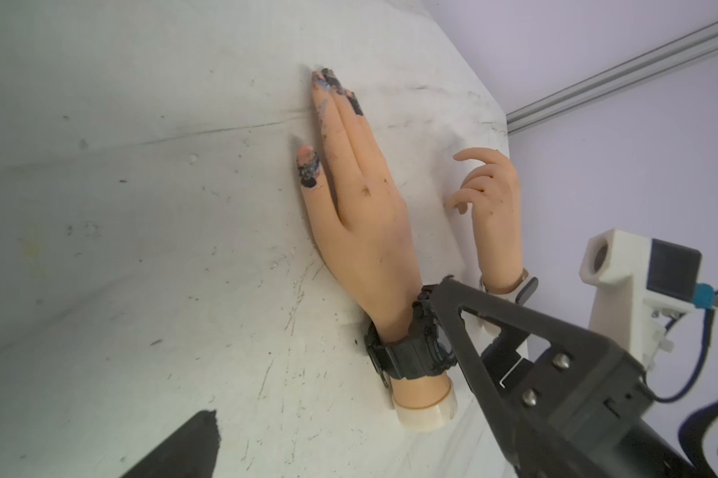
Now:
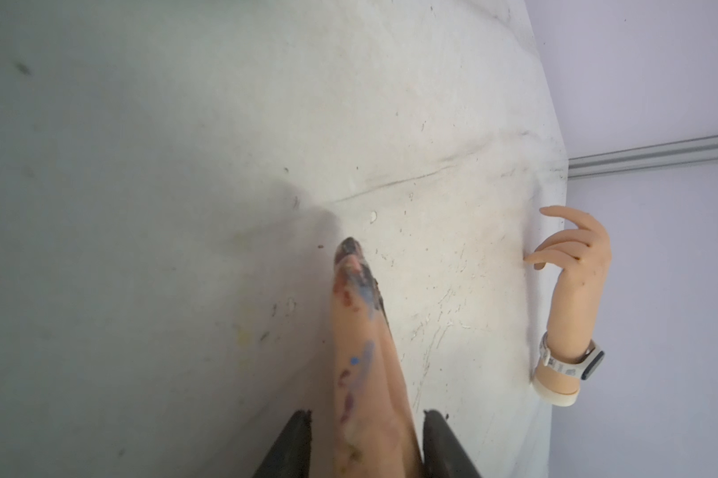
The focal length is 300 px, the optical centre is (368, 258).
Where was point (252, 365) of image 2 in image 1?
[50, 274]
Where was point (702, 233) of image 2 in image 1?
[640, 154]
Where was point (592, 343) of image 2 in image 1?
[524, 271]
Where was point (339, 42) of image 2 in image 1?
[116, 13]
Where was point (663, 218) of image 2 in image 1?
[603, 149]
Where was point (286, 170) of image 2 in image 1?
[65, 117]
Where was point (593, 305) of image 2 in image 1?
[512, 233]
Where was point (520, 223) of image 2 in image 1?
[431, 171]
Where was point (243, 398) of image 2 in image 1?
[44, 300]
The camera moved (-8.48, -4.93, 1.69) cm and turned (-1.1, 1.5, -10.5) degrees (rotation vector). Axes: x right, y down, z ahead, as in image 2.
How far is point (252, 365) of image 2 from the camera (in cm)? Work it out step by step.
Match in image 1: (50, 274)
Lens distortion: small
With the camera's turn undone = (50, 274) rotated by (1.1, -1.5, 10.5) degrees = (36, 208)
Parallax in x = 36 - 252 = -216 px
Pixels from centre = 36 - 368 = -332 px
Depth = (focal length * move right - pixels from centre * move ahead) / parallax = (300 * (-8.48) - (-332) * 1.69) / (-216) = (-2544 - (-561.08)) / (-216) = -1982.92 / (-216) = 9.2 cm
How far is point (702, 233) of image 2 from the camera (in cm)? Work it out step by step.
Match in image 1: (640, 154)
Lens distortion: small
With the camera's turn undone = (640, 154) rotated by (1.1, -1.5, 10.5) degrees = (642, 200)
Parallax in x = 642 - 702 = -60 px
Pixels from centre = 642 - 368 = 274 px
Depth = (focal length * move right - pixels from centre * move ahead) / parallax = (300 * (-8.48) - 274 * 1.69) / (-60) = (-2544 - 463.06) / (-60) = -3007.06 / (-60) = 50.1 cm
